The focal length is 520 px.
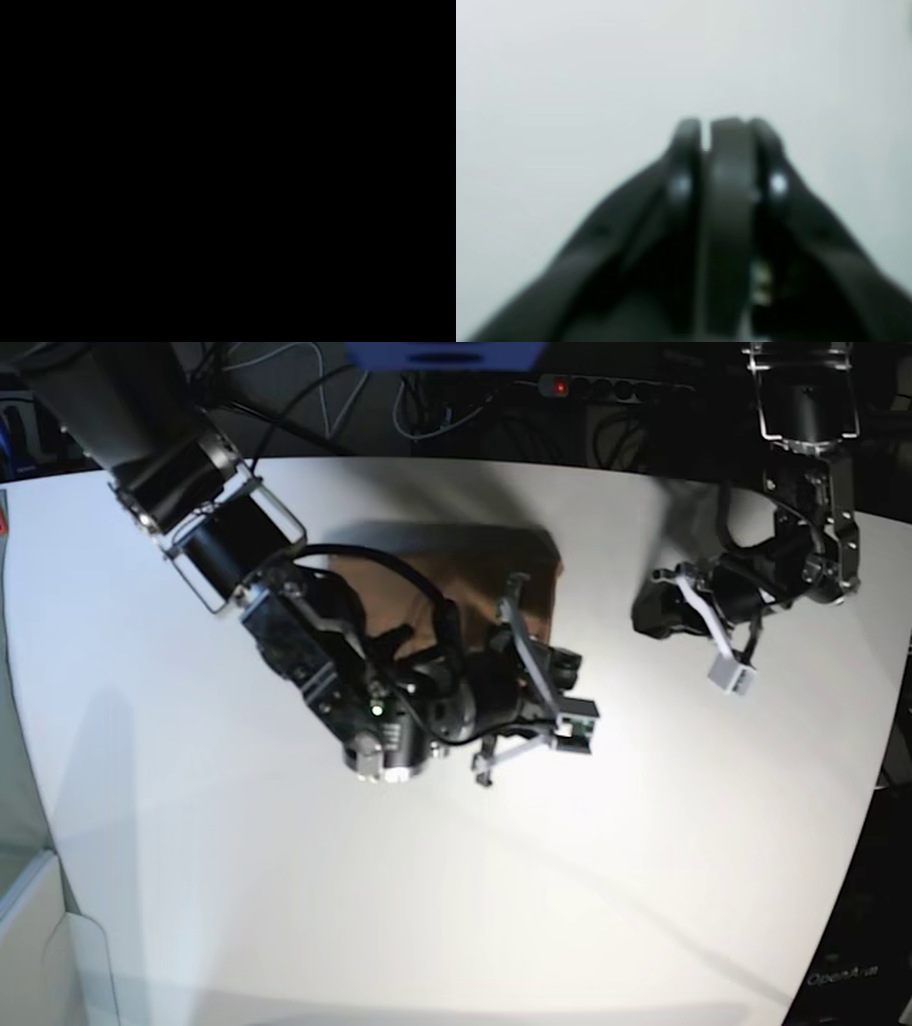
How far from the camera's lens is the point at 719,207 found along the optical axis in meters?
0.09

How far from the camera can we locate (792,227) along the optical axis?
0.281 feet

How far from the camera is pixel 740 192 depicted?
0.09m

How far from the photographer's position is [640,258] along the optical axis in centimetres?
8.7

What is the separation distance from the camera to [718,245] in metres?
0.09
